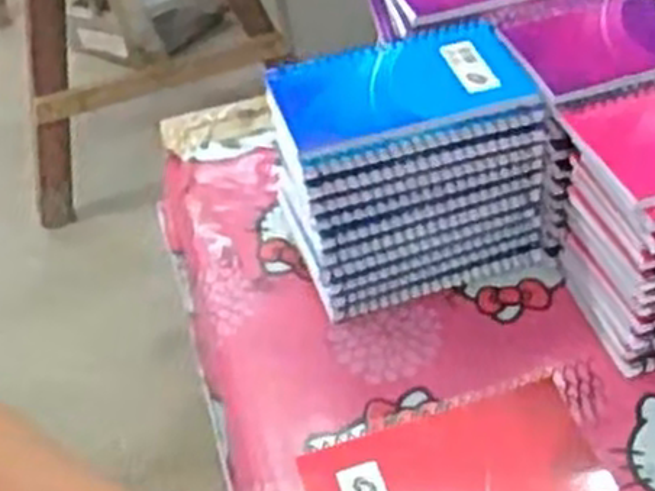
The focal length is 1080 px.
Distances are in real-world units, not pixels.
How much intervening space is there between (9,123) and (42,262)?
0.39m

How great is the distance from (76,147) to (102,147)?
0.141ft

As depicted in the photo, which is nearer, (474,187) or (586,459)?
(586,459)

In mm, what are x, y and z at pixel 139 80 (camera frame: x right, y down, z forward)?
(-291, -259, 1771)

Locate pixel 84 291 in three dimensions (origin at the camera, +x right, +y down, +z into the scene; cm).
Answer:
(-39.0, 7.8, 182.6)

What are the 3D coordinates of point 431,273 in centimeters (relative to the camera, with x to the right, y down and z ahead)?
(6.0, 1.6, 61.8)

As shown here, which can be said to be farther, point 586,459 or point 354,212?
point 354,212

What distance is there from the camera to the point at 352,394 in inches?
22.80

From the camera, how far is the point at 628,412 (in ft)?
1.76

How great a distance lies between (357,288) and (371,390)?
0.06 metres

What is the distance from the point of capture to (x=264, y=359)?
0.61m

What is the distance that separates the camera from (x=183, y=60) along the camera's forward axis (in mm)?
1793

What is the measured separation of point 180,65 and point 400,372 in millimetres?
1274

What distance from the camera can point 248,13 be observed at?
1743 millimetres

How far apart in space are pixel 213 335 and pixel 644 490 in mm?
263

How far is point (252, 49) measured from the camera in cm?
175.3

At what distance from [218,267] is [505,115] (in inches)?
8.06

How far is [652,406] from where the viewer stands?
0.54 metres

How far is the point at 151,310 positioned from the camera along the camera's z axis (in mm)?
1724

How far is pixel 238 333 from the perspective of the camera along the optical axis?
0.62 metres
